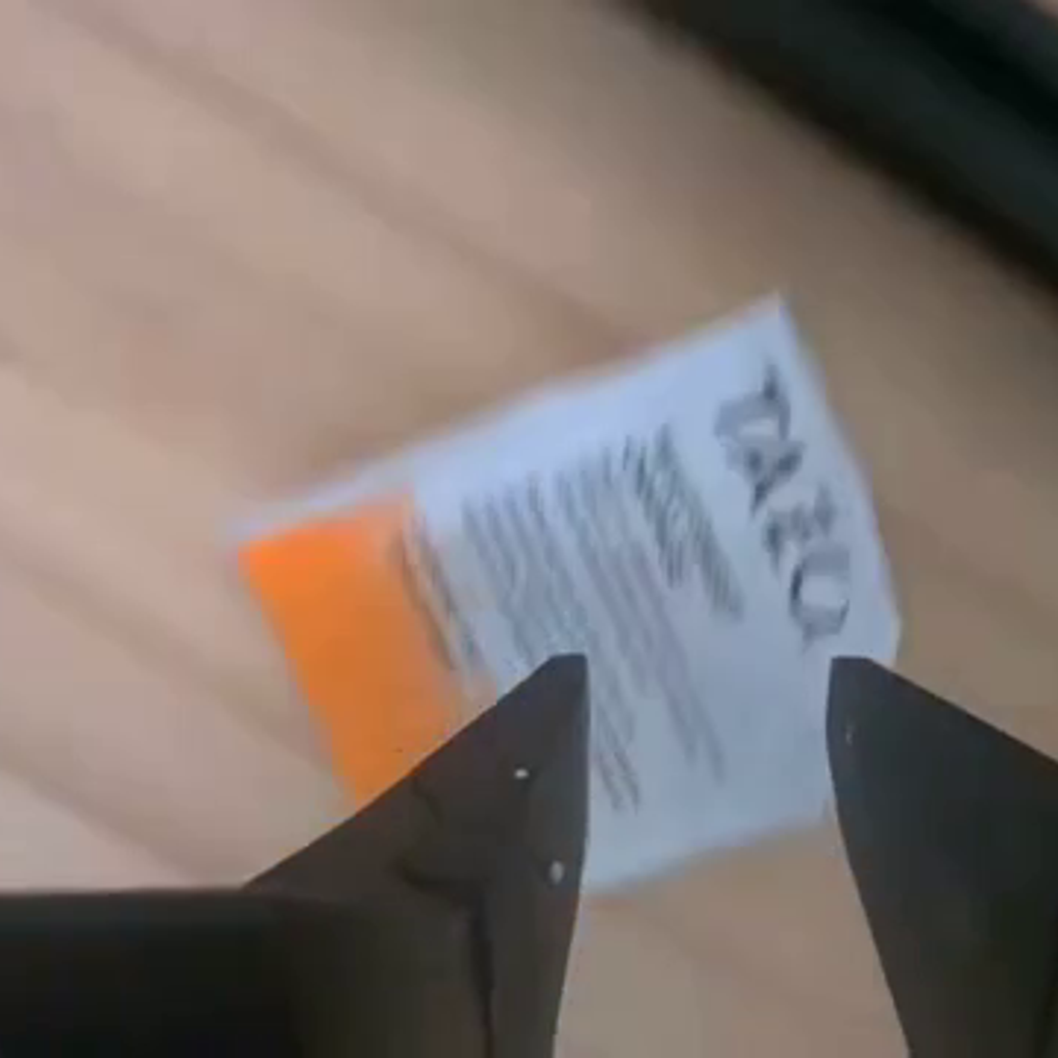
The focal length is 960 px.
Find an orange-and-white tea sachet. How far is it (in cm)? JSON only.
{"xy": [583, 601], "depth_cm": 12.8}
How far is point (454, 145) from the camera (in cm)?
11.7
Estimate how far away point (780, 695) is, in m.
0.131
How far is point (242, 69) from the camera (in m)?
0.116
